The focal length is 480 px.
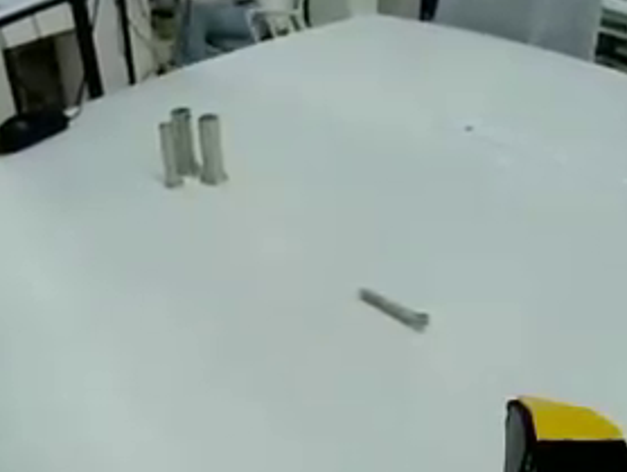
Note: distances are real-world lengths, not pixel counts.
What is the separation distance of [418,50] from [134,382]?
81.3 centimetres

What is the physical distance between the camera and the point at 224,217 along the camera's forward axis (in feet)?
1.309

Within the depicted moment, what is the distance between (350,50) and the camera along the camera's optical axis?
0.848 metres

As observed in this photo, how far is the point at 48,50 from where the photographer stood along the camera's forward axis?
2.208 m

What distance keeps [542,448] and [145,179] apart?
43.3 centimetres

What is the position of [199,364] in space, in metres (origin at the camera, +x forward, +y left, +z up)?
(0.272, 0.065, -0.077)

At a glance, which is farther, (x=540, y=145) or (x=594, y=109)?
(x=594, y=109)

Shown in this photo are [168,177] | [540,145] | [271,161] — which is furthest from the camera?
[540,145]

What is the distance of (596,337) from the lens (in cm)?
29.0

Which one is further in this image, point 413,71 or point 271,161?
point 413,71

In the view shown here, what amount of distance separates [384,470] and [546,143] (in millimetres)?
464

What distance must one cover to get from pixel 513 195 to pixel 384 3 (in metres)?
3.895

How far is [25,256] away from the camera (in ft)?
1.127

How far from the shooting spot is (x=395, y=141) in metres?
0.527

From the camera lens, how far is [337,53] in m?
0.830

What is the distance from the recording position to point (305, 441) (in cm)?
23.5

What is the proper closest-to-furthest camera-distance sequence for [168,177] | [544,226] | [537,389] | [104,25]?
[537,389] < [544,226] < [168,177] < [104,25]

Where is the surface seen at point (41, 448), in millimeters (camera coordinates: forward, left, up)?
(211, 140, -120)

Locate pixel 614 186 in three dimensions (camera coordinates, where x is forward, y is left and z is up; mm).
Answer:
(458, -342, 46)

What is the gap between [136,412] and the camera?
0.789 ft

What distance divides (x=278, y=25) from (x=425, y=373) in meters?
2.290

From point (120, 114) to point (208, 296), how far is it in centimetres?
39.3

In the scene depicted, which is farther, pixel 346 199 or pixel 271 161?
pixel 271 161
